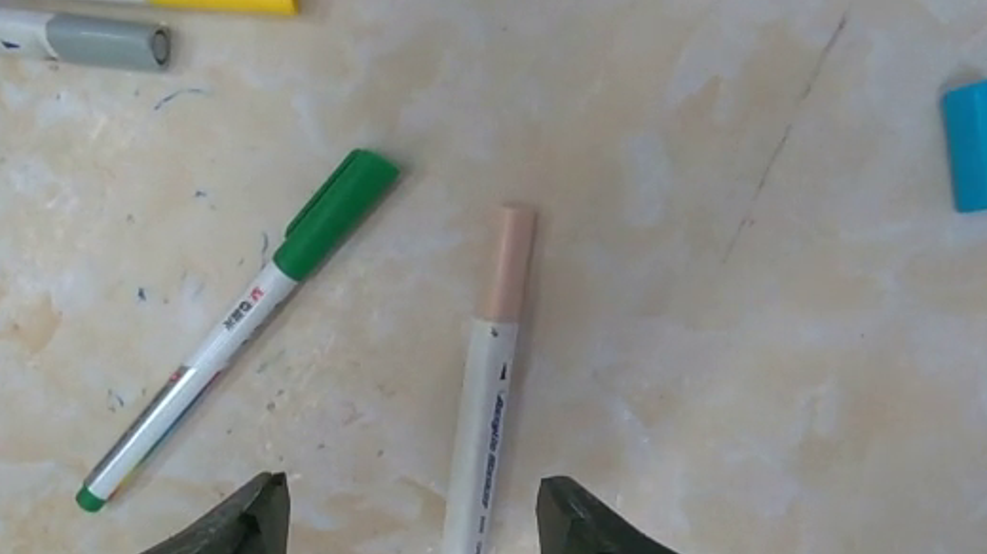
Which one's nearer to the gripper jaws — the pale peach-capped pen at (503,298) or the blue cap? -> Closest is the pale peach-capped pen.
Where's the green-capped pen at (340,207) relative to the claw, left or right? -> It's left for the green-capped pen at (340,207).
